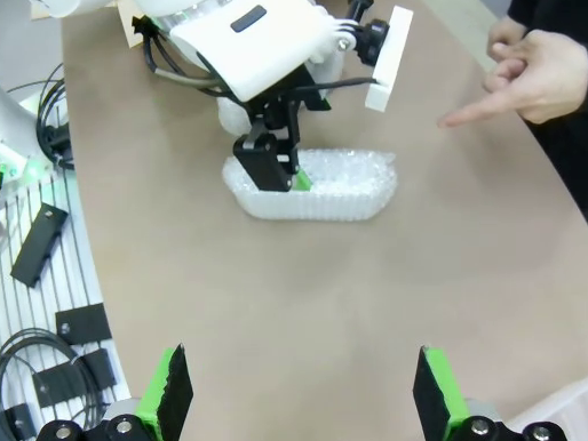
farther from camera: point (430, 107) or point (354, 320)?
point (430, 107)
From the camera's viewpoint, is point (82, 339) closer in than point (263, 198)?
no
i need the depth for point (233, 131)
roughly 20.0 inches
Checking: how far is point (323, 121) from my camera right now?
roughly 20.5 inches
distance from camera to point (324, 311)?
roughly 17.1 inches
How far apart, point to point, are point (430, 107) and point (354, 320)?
roughly 11.7 inches
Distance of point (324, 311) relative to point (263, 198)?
roughly 5.4 inches
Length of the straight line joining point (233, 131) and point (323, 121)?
roughly 4.5 inches
